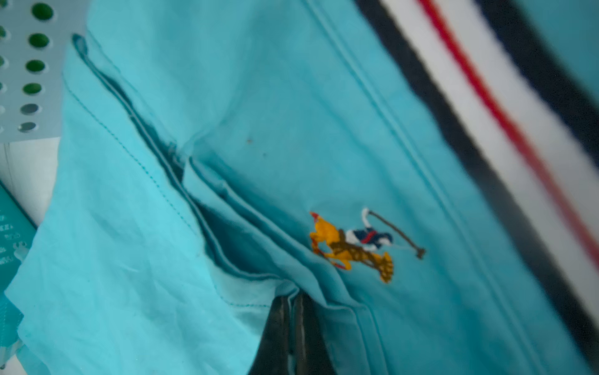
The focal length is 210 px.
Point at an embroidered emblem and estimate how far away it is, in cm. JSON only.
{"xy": [352, 245], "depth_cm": 7.9}
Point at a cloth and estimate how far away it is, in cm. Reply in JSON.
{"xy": [259, 94], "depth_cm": 6.9}
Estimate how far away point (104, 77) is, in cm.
8.7
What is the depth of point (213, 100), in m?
0.074
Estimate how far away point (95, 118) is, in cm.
9.1
